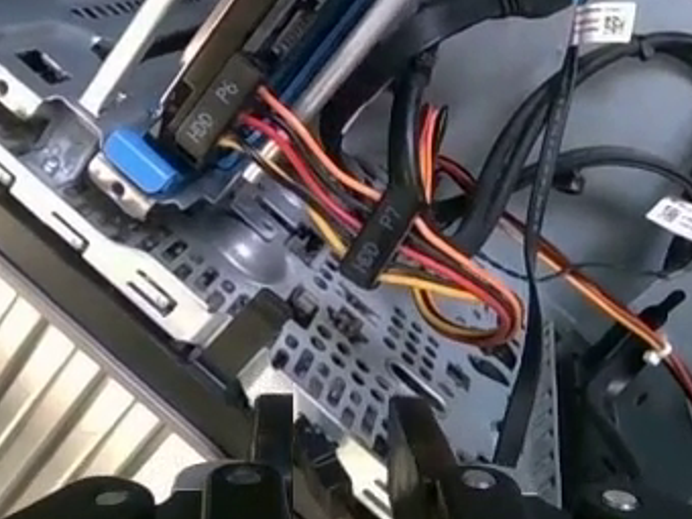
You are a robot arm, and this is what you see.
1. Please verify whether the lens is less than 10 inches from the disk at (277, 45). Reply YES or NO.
YES
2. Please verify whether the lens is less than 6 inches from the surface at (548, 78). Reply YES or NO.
NO
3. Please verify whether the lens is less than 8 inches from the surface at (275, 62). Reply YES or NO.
YES
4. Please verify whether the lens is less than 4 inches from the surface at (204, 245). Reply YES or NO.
NO
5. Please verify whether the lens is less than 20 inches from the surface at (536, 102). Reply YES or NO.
YES
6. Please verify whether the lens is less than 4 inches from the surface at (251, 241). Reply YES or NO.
NO
